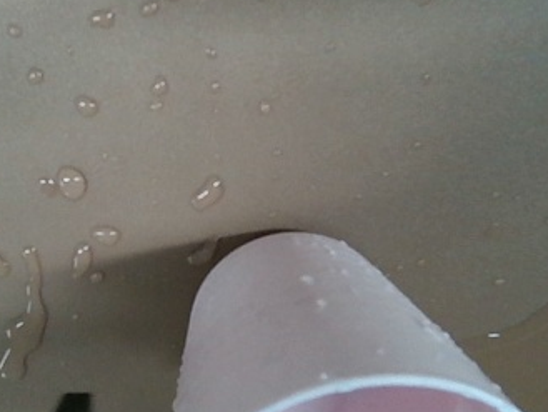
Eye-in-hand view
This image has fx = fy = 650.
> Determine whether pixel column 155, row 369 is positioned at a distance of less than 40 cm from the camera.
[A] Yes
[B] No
A
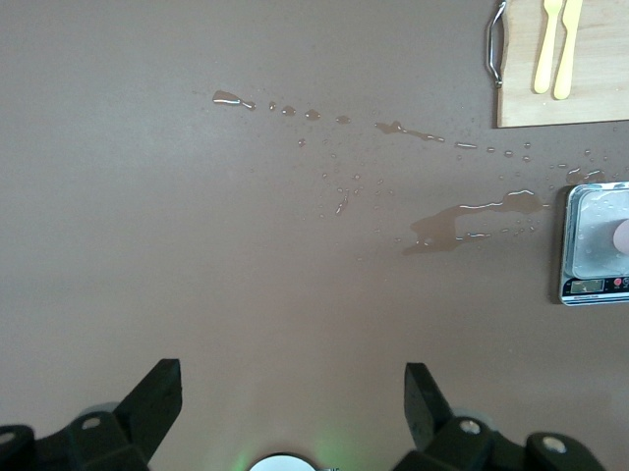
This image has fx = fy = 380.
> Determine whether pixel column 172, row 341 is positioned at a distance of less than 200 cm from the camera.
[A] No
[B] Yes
B
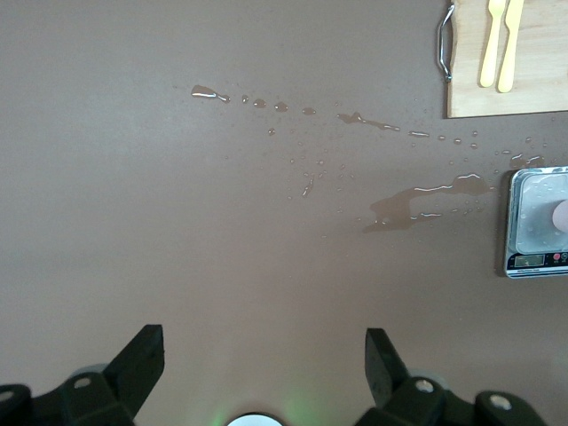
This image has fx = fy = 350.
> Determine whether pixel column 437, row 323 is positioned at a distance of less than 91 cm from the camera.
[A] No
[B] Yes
B
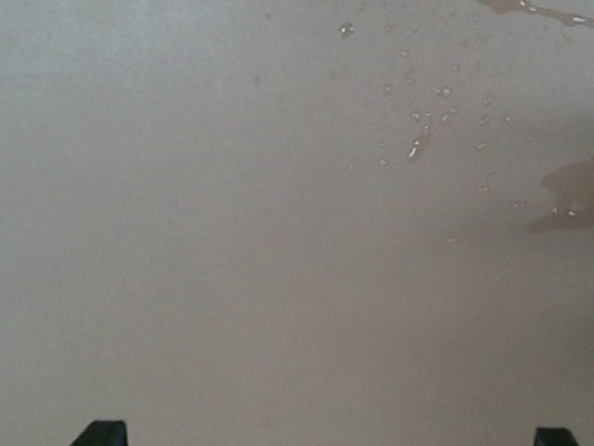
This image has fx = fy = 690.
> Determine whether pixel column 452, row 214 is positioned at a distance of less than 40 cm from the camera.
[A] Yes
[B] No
B
